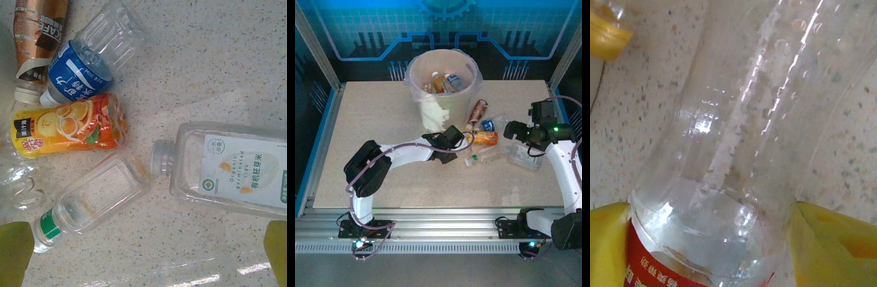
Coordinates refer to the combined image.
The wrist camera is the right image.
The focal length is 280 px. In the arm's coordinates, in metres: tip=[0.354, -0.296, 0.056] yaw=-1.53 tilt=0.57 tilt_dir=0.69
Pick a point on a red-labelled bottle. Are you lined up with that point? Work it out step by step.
Red-labelled bottle: pixel (721, 180)
Going straight down, the gripper lands at: (710, 217)
Gap right in the picture ≈ -0.008 m, after correcting for the viewing angle (in raw pixels, the point is right of the landing spot)
Gap up in the picture ≈ 0.003 m
Picture right, in the arm's axes = (cos(yaw), sin(yaw)) = (cos(-1.53), sin(-1.53)) = (0.041, -0.999)
Picture up, in the arm's axes = (-sin(yaw), cos(yaw)) = (0.999, 0.041)
Move = gap right × picture right + gap up × picture up = -0.008 × (0.041, -0.999) + 0.003 × (0.999, 0.041) = (0.003, 0.008) m
Goal = tip + move = (0.354, -0.296) + (0.003, 0.008) = (0.357, -0.288) m
Length of the move = √(0.003² + 0.008²) = 0.009 m
Lined up (within 0.02 m)? 0.009 < 0.02, so yes
